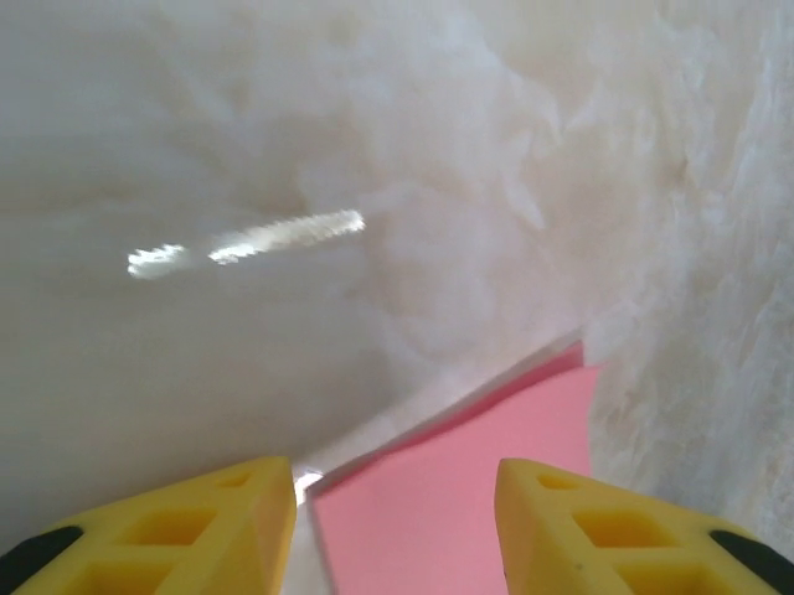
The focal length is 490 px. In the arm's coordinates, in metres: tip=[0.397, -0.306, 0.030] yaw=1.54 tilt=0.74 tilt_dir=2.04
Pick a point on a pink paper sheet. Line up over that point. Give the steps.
Pink paper sheet: at (406, 526)
Spot straight below the gripper: (358, 458)
Offset right in the image ≈ 0.014 m
Offset up in the image ≈ -0.021 m
Image right, in the arm's axes = (cos(yaw), sin(yaw)) = (cos(1.54), sin(1.54)) = (0.031, 1.000)
Image up, in the arm's axes = (-sin(yaw), cos(yaw)) = (-1.000, 0.031)
Move = offset right × image right + offset up × image up = 0.014 × (0.031, 1.000) + (-0.021) × (-1.000, 0.031) = (0.021, 0.013) m
Target = tip + move = (0.397, -0.306) + (0.021, 0.013) = (0.418, -0.293) m
Length of the move = √(0.021² + 0.013²) = 0.025 m
Lined up before moving (within 0.02 m)? 0.025 ≥ 0.02, so no
